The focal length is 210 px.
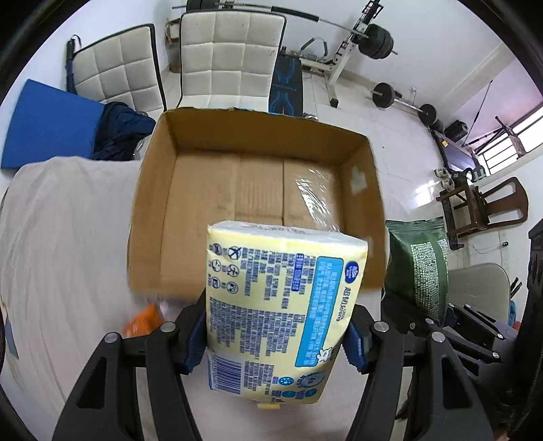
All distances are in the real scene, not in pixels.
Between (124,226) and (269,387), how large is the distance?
1.019 feet

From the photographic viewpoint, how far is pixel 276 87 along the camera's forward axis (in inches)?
45.43

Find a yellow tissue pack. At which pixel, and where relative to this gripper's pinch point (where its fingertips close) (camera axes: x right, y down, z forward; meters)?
(281, 305), offset (0.004, -0.006, -0.056)

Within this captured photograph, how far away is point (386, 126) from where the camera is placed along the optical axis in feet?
5.125

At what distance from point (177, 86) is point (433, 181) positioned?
2.402 metres

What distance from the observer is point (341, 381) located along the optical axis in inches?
11.03

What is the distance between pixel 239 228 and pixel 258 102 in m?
0.887

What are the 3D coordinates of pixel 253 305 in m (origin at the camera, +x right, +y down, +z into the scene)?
(-0.007, 0.029, 0.075)

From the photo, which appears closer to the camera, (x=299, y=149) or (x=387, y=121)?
(x=299, y=149)

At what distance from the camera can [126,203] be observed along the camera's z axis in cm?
27.7

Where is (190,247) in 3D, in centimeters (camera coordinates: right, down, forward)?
(-11.8, 2.7, 28.5)

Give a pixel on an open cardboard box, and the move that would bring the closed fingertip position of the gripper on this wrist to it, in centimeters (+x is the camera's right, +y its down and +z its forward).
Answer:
[257, 189], offset (-2.3, -9.6, 19.4)

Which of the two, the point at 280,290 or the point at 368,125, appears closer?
the point at 280,290

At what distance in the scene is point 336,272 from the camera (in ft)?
0.238

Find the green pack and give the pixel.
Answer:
[417, 267]

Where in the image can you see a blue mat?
(47, 125)

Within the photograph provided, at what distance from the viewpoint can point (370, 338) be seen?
6.9cm

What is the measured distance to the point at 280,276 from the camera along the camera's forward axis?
73 millimetres

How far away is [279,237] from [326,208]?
0.944 ft

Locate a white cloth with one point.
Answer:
(61, 237)

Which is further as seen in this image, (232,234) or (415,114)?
(415,114)

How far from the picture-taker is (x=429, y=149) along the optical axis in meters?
1.674
